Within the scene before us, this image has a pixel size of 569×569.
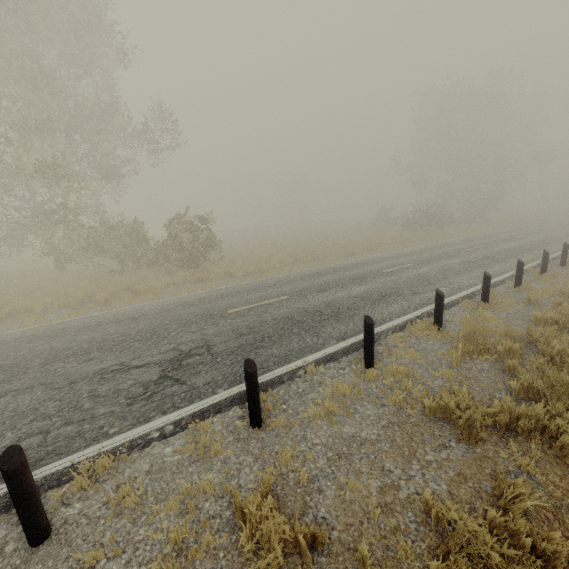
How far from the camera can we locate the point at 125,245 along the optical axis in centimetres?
1700

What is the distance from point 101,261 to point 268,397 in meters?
23.4

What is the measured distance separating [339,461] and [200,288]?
1030 cm

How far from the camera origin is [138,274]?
51.8ft

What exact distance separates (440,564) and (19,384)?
7.06 metres

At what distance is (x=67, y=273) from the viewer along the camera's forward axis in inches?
704

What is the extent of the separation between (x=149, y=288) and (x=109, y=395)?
8.73 m

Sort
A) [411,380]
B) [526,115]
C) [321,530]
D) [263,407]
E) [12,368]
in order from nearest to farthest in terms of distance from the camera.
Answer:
[321,530] → [263,407] → [411,380] → [12,368] → [526,115]

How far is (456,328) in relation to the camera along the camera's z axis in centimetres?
714

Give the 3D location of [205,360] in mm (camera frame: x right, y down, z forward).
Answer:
(-1637, 1581, 5918)

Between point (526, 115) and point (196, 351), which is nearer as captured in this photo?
point (196, 351)

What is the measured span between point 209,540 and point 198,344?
4181 mm

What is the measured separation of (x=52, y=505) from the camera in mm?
3180

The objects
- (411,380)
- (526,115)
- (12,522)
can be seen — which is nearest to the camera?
(12,522)

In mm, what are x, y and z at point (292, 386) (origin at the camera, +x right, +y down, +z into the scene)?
(154, 1855, 5184)

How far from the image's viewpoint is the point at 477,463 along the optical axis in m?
3.46

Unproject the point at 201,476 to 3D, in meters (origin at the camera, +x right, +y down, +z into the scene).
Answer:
(-1.03, 2.38, 3.54)

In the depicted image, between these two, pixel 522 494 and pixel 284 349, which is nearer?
pixel 522 494

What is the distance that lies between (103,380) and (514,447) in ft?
21.4

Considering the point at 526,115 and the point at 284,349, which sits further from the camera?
the point at 526,115
